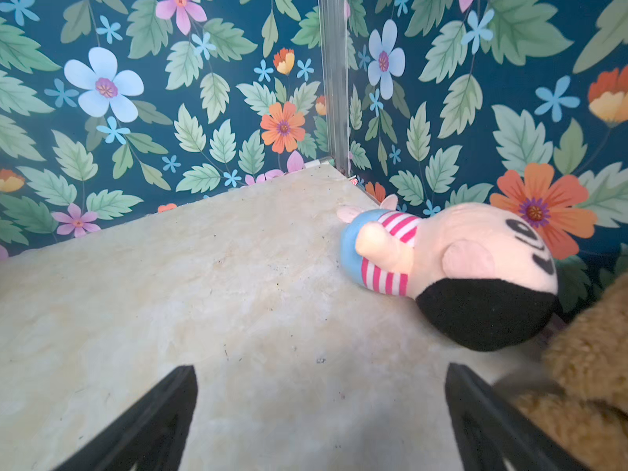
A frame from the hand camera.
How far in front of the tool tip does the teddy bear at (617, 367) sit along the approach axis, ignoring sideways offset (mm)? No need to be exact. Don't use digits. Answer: Twenty-eight millimetres
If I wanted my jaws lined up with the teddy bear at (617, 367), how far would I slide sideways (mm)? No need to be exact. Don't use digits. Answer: Right: one hundred fifty-two millimetres
